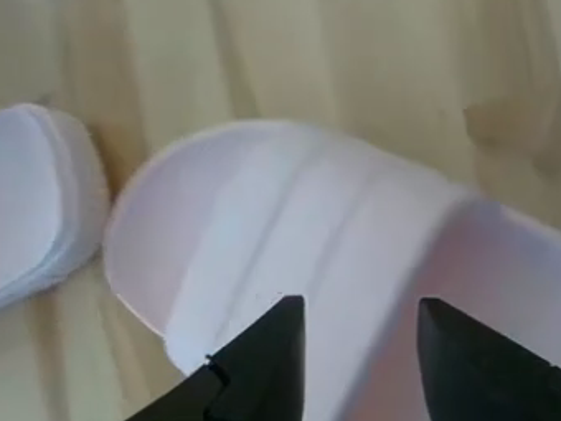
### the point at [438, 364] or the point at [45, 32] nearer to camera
point at [438, 364]

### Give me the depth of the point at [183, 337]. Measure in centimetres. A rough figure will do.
18

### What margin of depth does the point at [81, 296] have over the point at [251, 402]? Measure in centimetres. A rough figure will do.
21

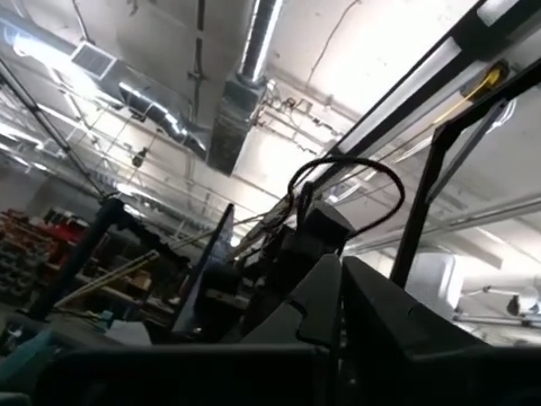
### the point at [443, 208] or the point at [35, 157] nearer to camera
point at [443, 208]

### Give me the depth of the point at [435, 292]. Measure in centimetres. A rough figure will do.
386

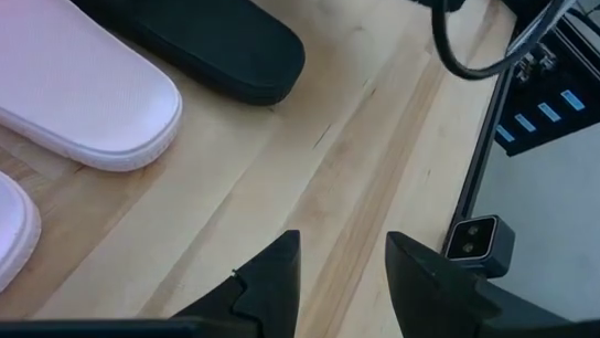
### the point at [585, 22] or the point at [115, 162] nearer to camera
point at [115, 162]

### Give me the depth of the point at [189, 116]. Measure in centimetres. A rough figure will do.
30

